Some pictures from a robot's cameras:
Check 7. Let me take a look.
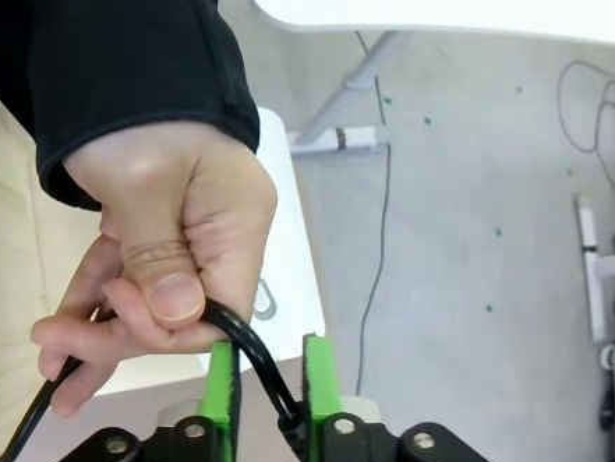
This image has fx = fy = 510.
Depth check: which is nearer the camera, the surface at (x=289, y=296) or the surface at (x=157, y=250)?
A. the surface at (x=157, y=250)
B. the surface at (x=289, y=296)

A

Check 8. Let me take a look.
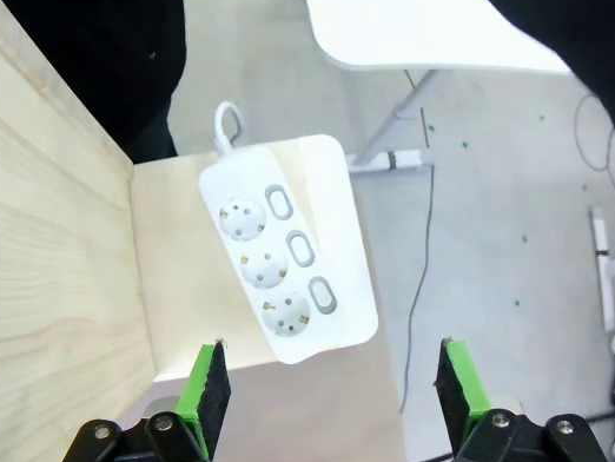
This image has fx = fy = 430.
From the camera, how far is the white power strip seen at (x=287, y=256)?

1 foot

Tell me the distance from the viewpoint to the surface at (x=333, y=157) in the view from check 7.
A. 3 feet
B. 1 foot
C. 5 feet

C

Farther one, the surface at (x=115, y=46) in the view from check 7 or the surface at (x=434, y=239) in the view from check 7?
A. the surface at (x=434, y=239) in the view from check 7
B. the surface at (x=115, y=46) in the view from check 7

A

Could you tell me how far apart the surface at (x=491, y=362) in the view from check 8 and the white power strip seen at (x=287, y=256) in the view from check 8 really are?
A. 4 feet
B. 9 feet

A

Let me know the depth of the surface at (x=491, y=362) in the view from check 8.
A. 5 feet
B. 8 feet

A

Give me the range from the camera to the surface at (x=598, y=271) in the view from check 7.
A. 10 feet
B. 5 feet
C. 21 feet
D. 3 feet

B

